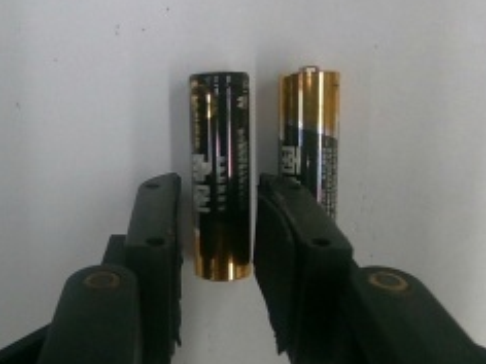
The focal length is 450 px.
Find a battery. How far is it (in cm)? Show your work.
Pixel: (217, 89)
Edges: (218, 72), (223, 280)
Apparent size = sqrt((223 - 218)^2 + (280 - 72)^2) = 208 px
True size: about 4.2 cm
Distance from the camera = focal length * true size / apparent size = 450 * 4.2 / 208 = 9.1 cm
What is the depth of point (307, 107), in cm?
10.3
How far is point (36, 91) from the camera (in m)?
0.109
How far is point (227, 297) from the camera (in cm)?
12.3
